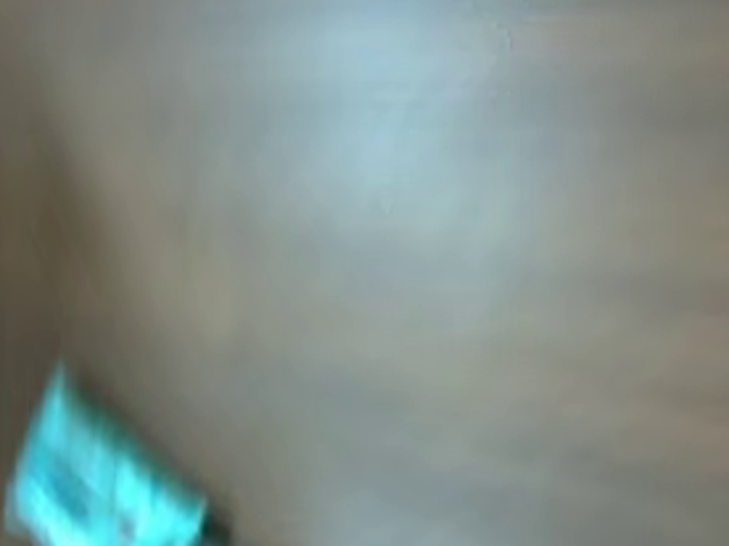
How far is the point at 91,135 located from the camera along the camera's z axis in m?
0.47

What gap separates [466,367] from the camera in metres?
0.34

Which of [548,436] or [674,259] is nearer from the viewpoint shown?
[674,259]

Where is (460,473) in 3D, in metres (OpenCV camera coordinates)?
(0.039, 0.080, 0.344)

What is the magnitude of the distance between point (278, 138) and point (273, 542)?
0.19 m

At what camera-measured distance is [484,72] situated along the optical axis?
331 millimetres

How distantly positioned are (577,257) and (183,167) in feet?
0.69

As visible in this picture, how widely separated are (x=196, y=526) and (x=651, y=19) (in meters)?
0.30

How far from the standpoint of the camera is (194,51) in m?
0.42

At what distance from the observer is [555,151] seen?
12.41 inches

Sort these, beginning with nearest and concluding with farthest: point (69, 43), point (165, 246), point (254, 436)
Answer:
1. point (254, 436)
2. point (165, 246)
3. point (69, 43)

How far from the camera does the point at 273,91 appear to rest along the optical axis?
0.39 metres

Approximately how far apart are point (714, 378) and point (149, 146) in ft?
0.97

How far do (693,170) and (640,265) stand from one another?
0.121ft

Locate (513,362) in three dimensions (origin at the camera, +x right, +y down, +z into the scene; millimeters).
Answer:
(57, 34, 329)

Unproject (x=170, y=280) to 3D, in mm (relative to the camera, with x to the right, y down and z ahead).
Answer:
(-99, 4, 438)

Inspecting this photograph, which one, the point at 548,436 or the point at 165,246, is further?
the point at 165,246

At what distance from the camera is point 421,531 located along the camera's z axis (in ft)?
1.17

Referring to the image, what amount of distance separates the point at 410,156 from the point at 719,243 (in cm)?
12.6

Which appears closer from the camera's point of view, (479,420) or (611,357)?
(611,357)

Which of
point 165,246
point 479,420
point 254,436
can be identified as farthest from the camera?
point 165,246

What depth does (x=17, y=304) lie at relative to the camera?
517 millimetres

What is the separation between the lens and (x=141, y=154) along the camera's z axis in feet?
1.47
